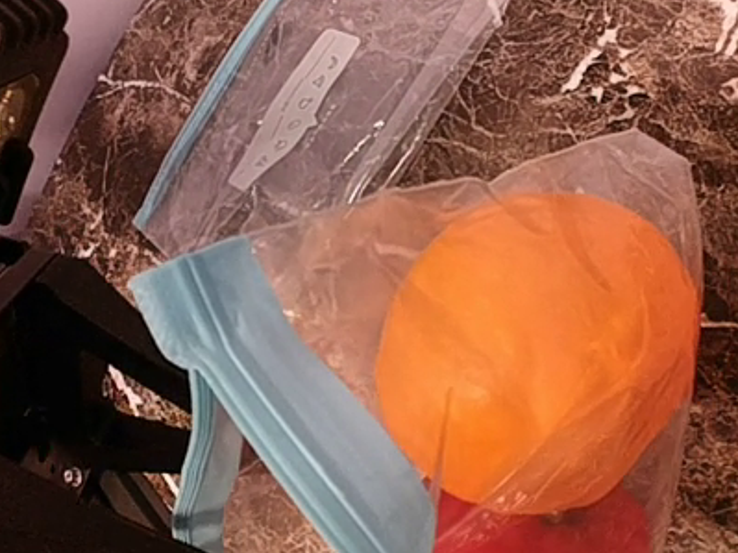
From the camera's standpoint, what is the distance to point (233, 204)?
36.2 cm

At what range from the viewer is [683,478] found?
7.99 inches

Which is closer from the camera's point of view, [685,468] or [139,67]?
[685,468]

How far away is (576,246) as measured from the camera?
11.8 centimetres

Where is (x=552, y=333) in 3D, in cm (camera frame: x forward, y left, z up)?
(10.9, -3.2, -1.0)

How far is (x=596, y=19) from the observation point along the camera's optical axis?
0.263 m

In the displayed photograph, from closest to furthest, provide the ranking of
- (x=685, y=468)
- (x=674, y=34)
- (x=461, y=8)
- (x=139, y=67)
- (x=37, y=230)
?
(x=685, y=468) → (x=674, y=34) → (x=461, y=8) → (x=139, y=67) → (x=37, y=230)

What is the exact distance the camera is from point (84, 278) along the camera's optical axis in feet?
0.529

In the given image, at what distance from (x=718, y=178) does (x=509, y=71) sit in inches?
4.42

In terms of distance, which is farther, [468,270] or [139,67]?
[139,67]

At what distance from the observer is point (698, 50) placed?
0.232m

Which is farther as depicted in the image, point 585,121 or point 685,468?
point 585,121

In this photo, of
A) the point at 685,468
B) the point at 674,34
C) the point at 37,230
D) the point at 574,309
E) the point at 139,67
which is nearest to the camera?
the point at 574,309

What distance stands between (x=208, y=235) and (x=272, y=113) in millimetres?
81

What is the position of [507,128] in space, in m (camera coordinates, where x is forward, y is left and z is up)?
(0.277, -0.062, 0.067)

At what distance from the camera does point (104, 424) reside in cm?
17.3

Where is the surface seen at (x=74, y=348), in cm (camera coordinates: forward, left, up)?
(15.4, 7.7, -1.9)

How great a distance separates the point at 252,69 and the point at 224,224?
0.104 meters

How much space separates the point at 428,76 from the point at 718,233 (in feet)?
0.523

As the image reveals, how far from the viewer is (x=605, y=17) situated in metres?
0.261

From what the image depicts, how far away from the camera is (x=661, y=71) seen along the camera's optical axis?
24.1 centimetres

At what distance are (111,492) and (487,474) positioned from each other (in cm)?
33.5

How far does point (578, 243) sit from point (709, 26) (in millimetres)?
185
